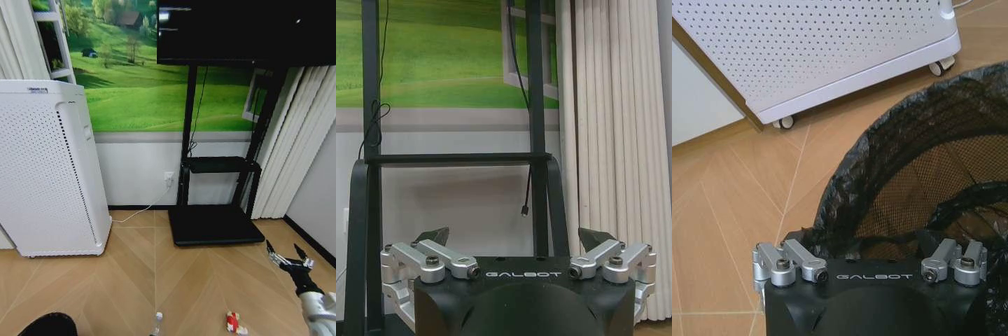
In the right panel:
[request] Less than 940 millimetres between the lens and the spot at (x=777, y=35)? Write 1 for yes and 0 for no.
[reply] 1
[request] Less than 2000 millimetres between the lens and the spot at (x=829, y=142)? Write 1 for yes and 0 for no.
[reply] 1
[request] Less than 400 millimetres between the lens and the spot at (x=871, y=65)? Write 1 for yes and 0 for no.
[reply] 0
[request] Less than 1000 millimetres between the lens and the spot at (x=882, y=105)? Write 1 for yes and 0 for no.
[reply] 1
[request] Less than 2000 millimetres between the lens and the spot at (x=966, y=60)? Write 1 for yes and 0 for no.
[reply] 1
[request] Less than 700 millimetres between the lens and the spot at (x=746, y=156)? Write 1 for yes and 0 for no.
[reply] 0
